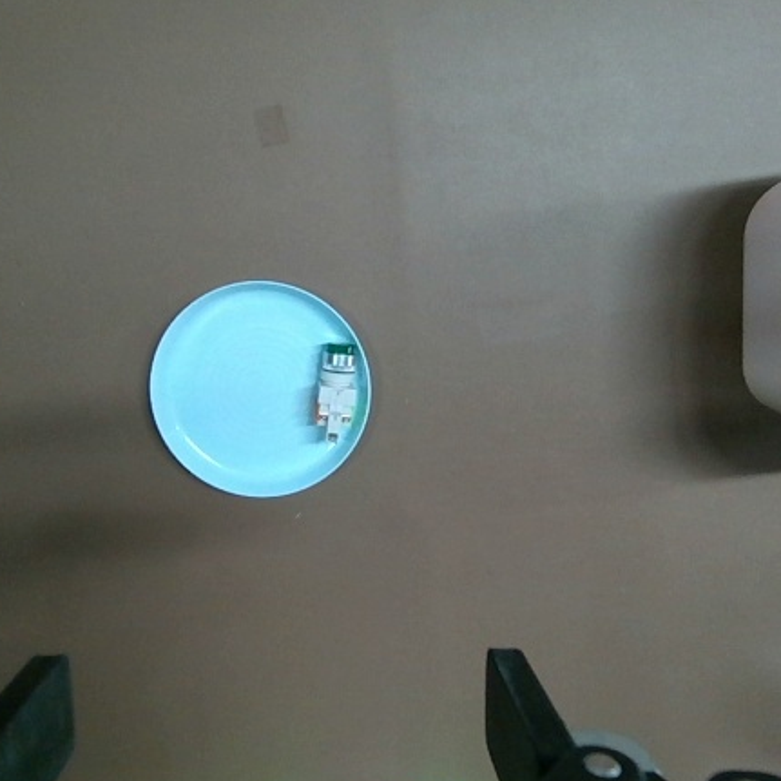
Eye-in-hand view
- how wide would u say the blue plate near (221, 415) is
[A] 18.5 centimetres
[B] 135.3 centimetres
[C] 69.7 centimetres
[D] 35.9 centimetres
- [A] 18.5 centimetres
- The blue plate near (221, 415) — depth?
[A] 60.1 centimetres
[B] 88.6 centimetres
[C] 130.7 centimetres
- [A] 60.1 centimetres
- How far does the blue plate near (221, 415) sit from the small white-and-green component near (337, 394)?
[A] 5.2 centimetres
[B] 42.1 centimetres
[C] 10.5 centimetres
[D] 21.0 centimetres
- [C] 10.5 centimetres
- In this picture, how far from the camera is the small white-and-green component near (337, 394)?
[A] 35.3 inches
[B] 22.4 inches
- [B] 22.4 inches
